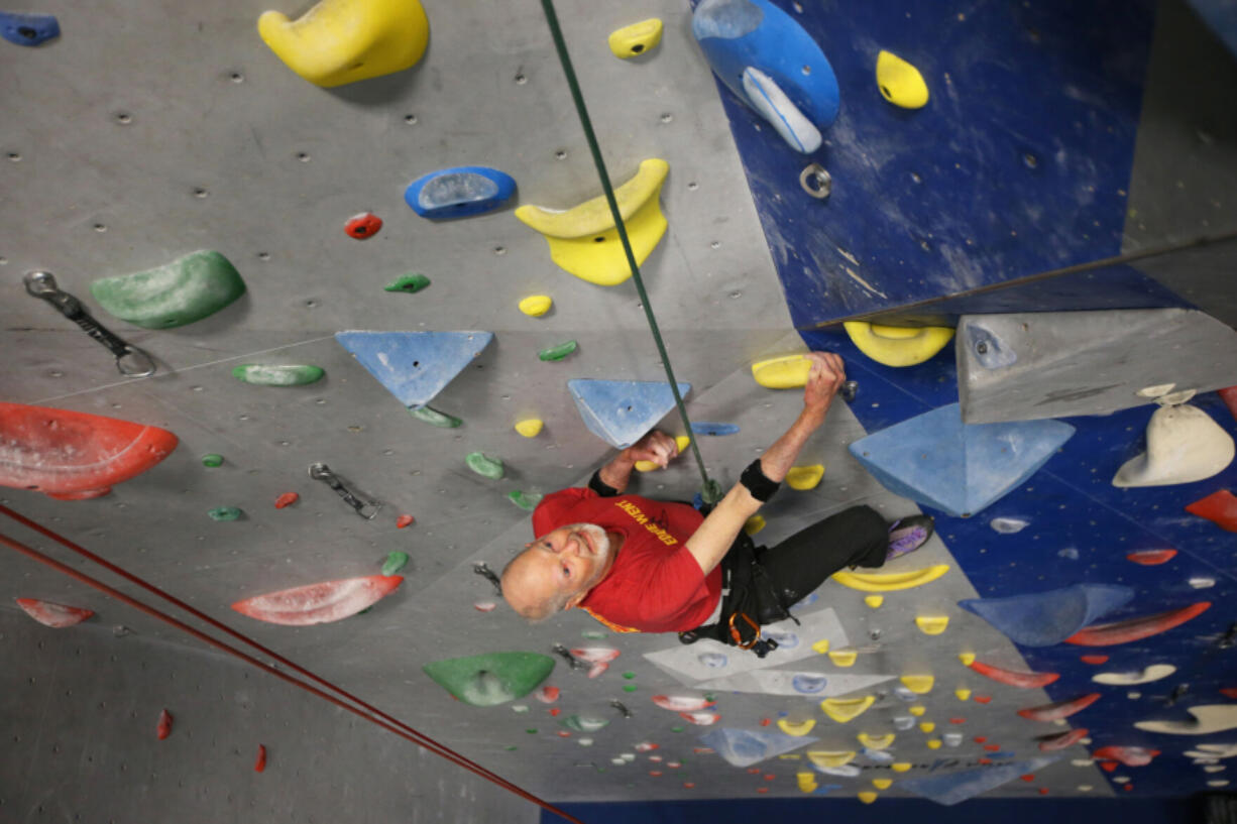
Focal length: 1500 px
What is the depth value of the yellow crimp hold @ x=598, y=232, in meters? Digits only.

3.33

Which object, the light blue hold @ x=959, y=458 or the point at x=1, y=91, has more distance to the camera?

light blue hold @ x=959, y=458

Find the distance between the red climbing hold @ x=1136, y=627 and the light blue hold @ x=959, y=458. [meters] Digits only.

1.31

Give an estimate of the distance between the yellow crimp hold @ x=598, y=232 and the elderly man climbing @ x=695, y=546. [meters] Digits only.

0.92

